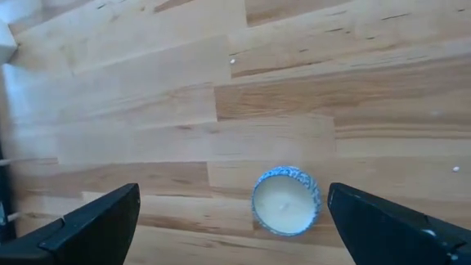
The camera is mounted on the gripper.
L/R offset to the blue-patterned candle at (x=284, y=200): right: 0.05 m
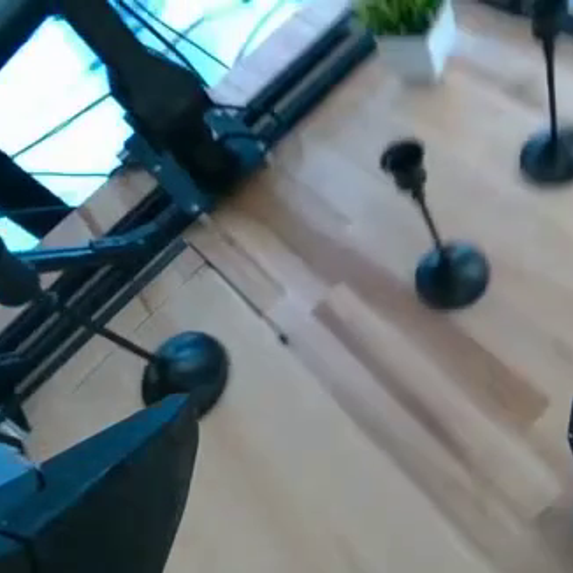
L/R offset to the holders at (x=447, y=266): right: 0.09 m
